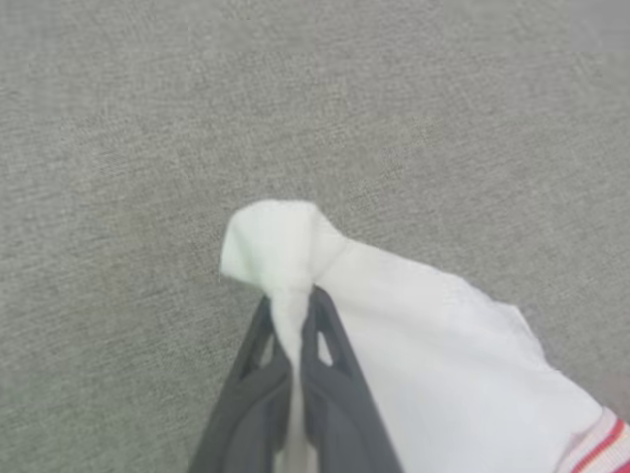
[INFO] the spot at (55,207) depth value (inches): 6.4
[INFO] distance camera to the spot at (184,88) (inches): 7.5
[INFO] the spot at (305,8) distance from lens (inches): 8.5
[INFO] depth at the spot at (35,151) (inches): 6.7
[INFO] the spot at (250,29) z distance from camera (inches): 8.1
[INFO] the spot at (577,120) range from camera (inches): 8.6
